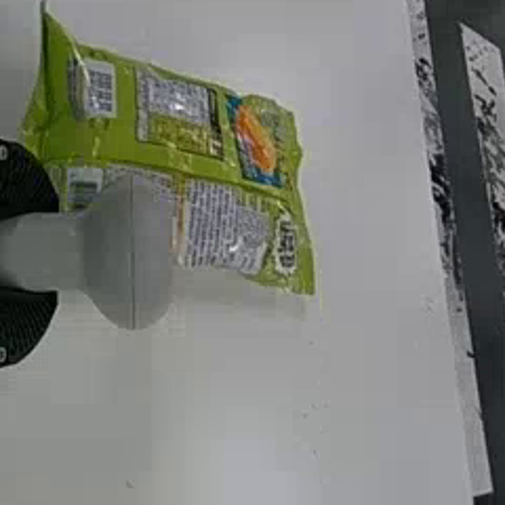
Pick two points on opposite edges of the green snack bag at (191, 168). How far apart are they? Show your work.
Physical span: about 21.4 cm
Edge pixels: (30, 107), (301, 211)
Apparent span = sqrt((301 - 30)^2 + (211 - 107)^2) = 290 px
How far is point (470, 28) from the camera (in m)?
2.501
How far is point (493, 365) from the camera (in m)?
1.906
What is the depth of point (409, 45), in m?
0.600
